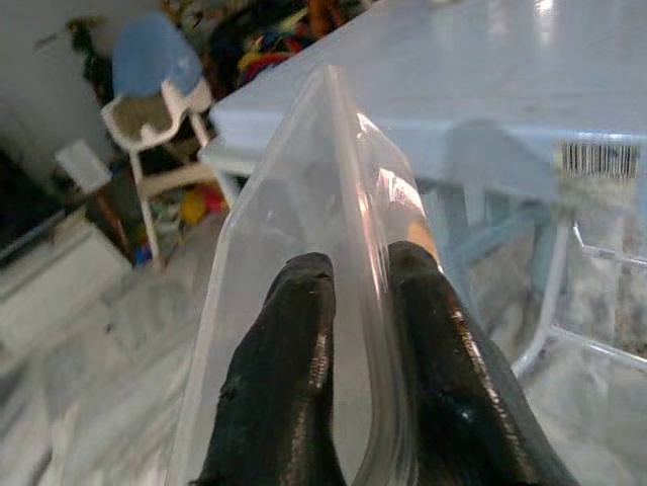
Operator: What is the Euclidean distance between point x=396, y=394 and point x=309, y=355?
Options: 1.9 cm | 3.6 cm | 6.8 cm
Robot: 1.9 cm
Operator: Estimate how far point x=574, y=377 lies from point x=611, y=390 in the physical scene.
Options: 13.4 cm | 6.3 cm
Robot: 6.3 cm
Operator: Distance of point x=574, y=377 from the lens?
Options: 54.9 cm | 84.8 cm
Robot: 84.8 cm
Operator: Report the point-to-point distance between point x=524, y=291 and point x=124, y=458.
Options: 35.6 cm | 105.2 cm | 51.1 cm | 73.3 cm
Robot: 105.2 cm
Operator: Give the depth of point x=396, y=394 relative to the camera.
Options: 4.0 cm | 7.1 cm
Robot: 7.1 cm
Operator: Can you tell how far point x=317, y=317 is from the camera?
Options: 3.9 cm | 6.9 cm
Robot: 6.9 cm
